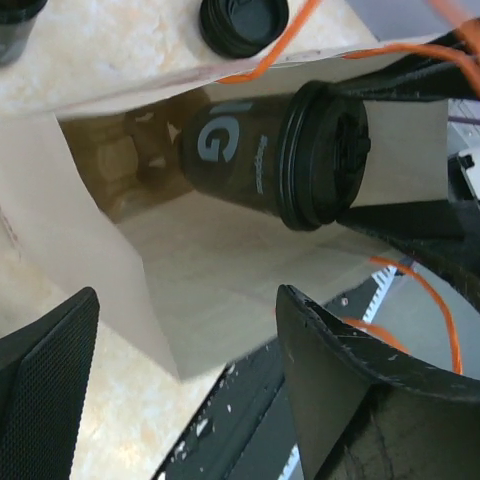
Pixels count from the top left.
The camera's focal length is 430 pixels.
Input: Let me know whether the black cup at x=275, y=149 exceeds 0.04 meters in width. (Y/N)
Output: Y
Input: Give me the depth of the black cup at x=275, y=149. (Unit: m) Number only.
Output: 0.231
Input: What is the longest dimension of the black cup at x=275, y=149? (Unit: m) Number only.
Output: 0.112
